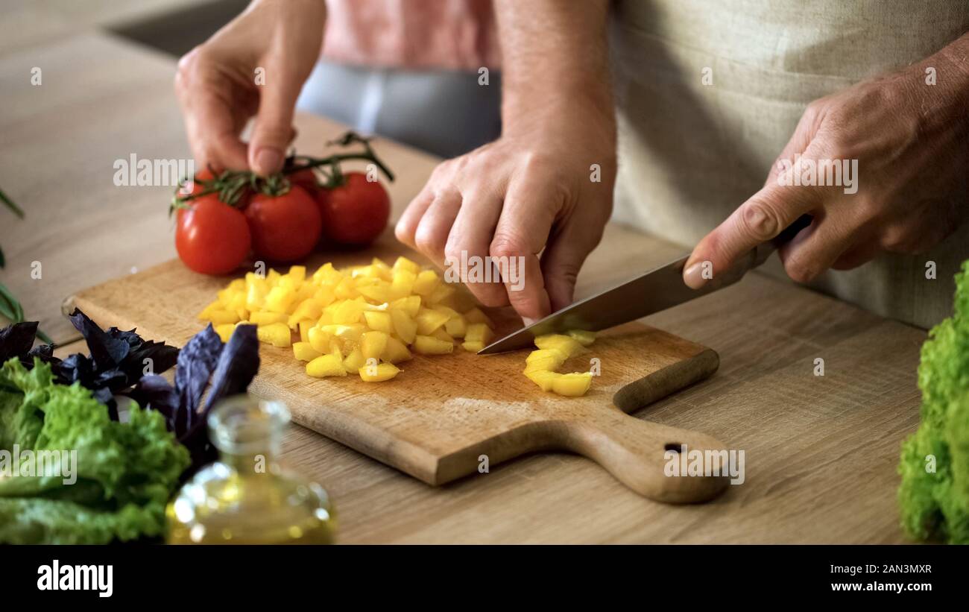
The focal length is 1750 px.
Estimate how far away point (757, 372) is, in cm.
108.1
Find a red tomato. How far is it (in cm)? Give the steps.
Position in the image: (284, 225)
Opposite edges: (250, 229), (320, 220)
Span in the image = √((320 − 250)² + (229 − 220)²) = 71 px
Actual span ≈ 4.9 cm
Depth = focal length × actual span / span in the image = 1750 × 4.9 / 71 = 120.8 cm
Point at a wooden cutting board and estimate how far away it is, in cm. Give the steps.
Position in the image: (452, 388)
Opposite edges: (65, 306), (724, 446)
Span in the image = √((724 − 65)² + (446 − 306)²) = 674 px
Actual span ≈ 39.4 cm
Depth = focal length × actual span / span in the image = 1750 × 39.4 / 674 = 102.3 cm
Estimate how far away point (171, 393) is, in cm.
94.6
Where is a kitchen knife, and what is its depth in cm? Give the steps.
Position in the image: (640, 297)
Opposite edges: (478, 352), (809, 224)
Span in the image = √((809 − 478)² + (352 − 224)²) = 355 px
Actual span ≈ 22.0 cm
Depth = focal length × actual span / span in the image = 1750 × 22.0 / 355 = 108.5 cm
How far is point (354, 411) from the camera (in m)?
1.006
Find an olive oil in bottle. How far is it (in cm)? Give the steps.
Position in the image: (249, 486)
Opposite edges: (216, 407), (274, 543)
Span in the image = √((274 − 216)² + (543 − 407)²) = 148 px
Actual span ≈ 7.1 cm
Depth = focal length × actual span / span in the image = 1750 × 7.1 / 148 = 84.0 cm
